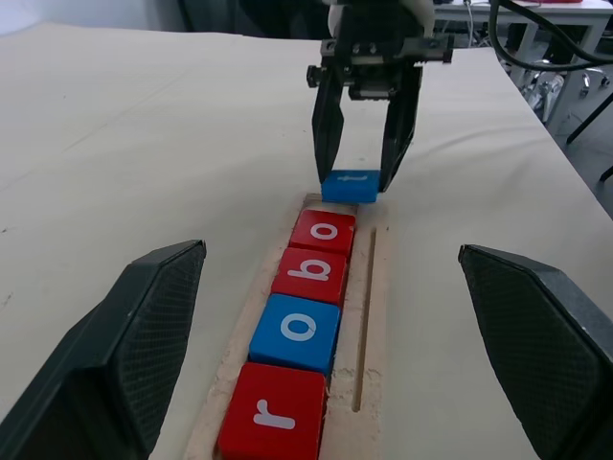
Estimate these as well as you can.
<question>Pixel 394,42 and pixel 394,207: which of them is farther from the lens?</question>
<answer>pixel 394,207</answer>
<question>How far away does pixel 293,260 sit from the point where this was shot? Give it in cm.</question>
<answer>17.3</answer>
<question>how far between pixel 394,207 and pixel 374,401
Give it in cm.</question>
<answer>12.5</answer>
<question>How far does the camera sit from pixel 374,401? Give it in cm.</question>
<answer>12.2</answer>
